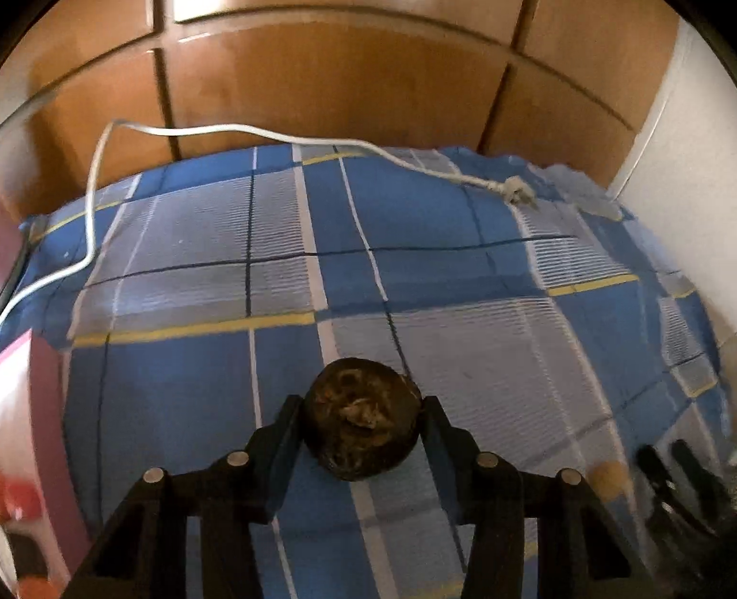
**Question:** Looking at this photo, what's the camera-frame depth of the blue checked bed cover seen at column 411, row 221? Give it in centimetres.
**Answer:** 21.3 centimetres

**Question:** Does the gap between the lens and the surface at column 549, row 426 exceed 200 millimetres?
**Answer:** No

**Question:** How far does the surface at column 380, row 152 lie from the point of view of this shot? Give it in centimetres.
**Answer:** 25.5 centimetres

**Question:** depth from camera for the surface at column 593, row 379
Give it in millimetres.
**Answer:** 160 millimetres

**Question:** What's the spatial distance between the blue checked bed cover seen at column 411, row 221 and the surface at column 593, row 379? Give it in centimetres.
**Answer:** 18.0 centimetres

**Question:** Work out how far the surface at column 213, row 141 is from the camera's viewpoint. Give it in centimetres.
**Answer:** 24.2 centimetres

